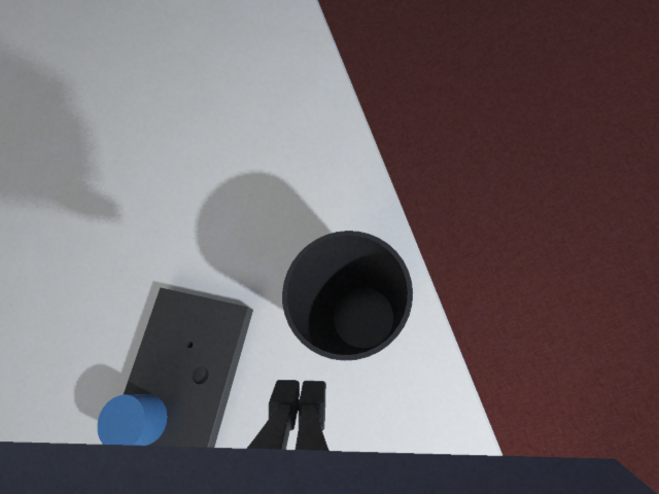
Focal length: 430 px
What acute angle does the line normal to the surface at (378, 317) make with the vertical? Approximately 0°
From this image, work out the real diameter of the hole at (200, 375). Approximately 0.5 inches
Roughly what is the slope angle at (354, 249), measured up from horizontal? Approximately 83°
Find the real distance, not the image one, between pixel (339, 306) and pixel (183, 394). Approximately 5.4 inches
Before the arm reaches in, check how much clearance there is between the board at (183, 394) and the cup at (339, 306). Approximately 2.5 inches
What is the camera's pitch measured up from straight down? Approximately 20°
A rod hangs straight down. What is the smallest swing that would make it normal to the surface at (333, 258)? Approximately 83°
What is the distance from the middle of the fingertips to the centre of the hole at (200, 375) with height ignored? Approximately 4.7 inches
